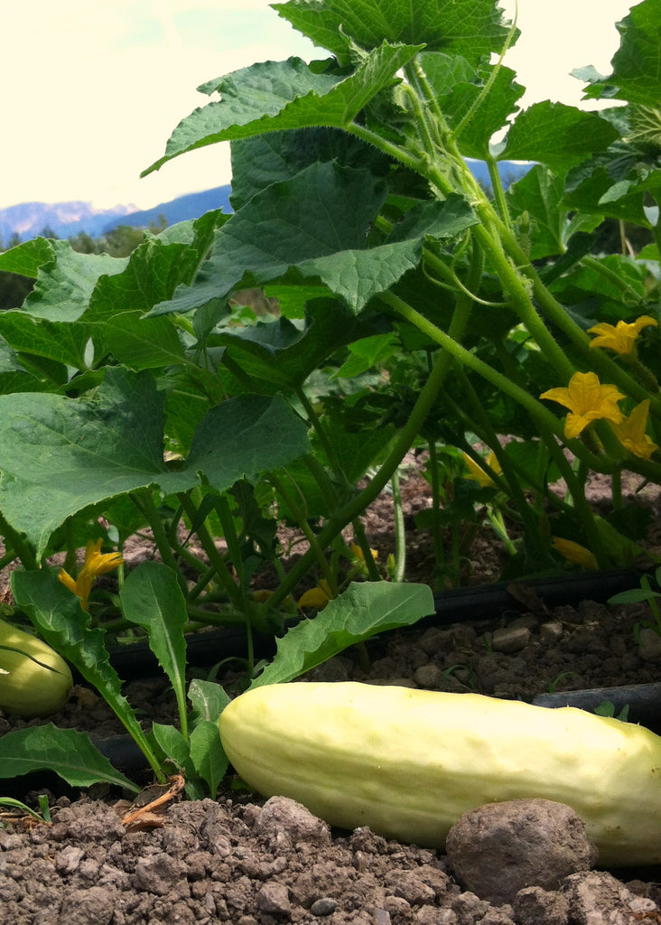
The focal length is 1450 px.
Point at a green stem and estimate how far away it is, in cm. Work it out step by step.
Position in the image: (375, 482)
Edge pixels: (274, 606), (451, 358)
Size in pixels = sqrt((451 - 274)**2 + (606 - 358)**2) = 305 px
Physical size ~ 20.7 cm
Distance = focal length * physical size / size in pixels = 1450 * 20.7 / 305 = 98.4 cm
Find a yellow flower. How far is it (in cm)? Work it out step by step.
Position in the image: (586, 401)
Edge pixels: (540, 397), (622, 397)
Size in pixels = 622 - 540 = 82 px
Physical size ~ 5.4 cm
Distance = focal length * physical size / size in pixels = 1450 * 5.4 / 82 = 95.5 cm
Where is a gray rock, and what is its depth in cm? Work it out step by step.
Position in the image: (517, 847)
Edge pixels: (448, 856), (588, 840)
Size in pixels = sqrt((588 - 448)**2 + (856 - 840)**2) = 141 px
Physical size ~ 7.3 cm
Distance = focal length * physical size / size in pixels = 1450 * 7.3 / 141 = 75.1 cm
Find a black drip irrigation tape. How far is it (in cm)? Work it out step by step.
Position in the image: (442, 613)
Edge pixels: (110, 661), (638, 576)
Size in pixels = sqrt((638 - 110)**2 + (661 - 576)**2) = 535 px
Physical size ~ 39.4 cm
Distance = focal length * physical size / size in pixels = 1450 * 39.4 / 535 = 106.8 cm
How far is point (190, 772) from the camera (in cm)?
85.2
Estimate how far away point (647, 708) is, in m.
0.86
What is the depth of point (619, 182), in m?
1.02
